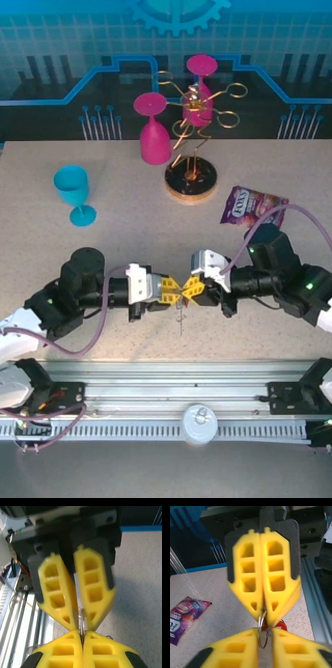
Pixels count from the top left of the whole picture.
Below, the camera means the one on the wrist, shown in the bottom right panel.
**Question:** Is the purple snack packet at [179, 619] located at the right of the gripper, in this picture?
**Answer:** no

**Question:** Determine the axial distance between the fingertips and the purple snack packet at [179, 619]. [centimeters] Digits only.
**Answer:** 25.0

